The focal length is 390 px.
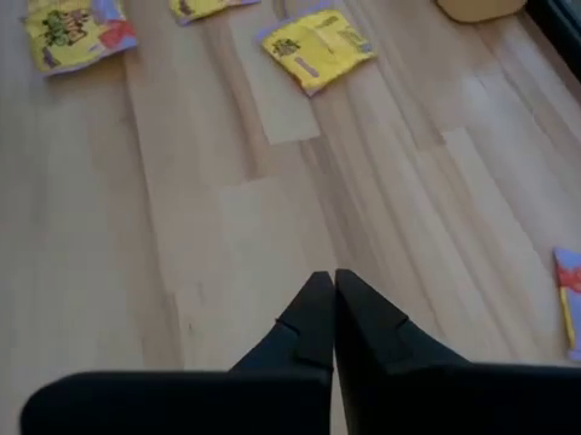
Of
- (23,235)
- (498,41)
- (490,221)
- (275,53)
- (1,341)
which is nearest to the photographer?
(1,341)

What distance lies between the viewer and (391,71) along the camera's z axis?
0.343 meters

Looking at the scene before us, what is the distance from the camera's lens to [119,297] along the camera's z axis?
24.1 centimetres

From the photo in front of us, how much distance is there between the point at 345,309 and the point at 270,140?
0.234 m

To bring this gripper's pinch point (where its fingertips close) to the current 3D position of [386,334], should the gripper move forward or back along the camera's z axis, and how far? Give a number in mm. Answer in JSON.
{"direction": "back", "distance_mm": 40}

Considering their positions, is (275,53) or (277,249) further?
(275,53)

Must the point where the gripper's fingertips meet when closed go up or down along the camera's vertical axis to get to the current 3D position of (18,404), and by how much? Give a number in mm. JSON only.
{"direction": "down", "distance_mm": 84}

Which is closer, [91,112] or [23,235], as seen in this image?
[23,235]

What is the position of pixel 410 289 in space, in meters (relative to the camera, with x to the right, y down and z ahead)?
(0.080, 0.048, 0.262)

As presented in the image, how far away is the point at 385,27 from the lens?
36.6cm

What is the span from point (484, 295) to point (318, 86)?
7.86 inches

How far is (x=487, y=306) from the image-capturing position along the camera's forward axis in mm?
262

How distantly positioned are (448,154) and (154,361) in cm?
25.8

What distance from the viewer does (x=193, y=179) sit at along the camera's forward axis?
0.919ft

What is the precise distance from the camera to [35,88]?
0.300 m

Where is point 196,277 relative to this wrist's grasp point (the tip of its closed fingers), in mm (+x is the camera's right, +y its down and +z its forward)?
(-69, 19, 142)

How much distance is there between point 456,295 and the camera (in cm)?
26.4

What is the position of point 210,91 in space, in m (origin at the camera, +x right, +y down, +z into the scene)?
(-0.064, -0.101, 0.315)

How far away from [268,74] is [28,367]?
26.6 cm

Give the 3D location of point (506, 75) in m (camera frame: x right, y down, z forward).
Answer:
(0.193, -0.127, 0.354)

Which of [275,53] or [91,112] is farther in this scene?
[275,53]

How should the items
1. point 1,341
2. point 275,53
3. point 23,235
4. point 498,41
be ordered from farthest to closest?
point 498,41
point 275,53
point 23,235
point 1,341

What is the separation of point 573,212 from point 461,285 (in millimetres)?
116

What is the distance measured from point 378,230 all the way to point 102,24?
268mm

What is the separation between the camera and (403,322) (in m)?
0.074

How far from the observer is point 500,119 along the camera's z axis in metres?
0.332

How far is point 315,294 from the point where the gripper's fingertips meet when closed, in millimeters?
21
